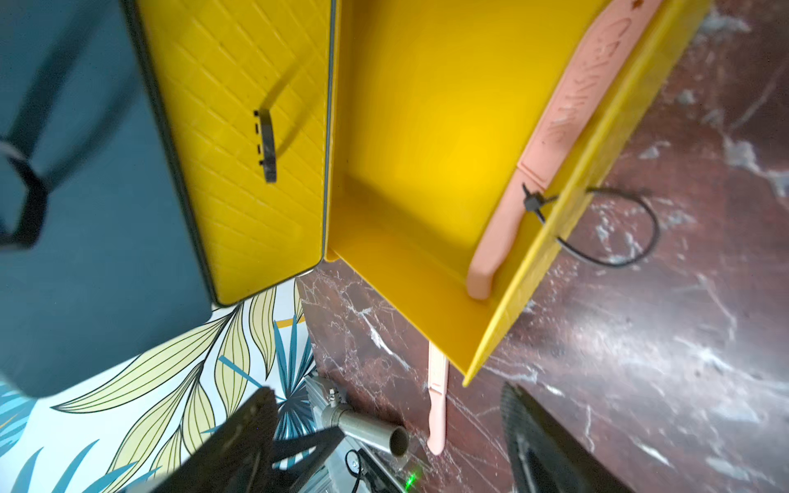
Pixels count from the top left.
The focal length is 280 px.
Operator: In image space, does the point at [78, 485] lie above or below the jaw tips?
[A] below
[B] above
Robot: [A]
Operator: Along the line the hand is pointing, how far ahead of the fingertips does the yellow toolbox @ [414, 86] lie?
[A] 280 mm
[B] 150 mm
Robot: [B]
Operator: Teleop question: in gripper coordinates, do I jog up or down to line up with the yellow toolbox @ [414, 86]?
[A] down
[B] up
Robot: [B]
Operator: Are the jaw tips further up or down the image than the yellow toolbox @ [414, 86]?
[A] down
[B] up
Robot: [A]
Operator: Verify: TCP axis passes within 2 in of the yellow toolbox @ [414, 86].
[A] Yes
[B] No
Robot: [B]
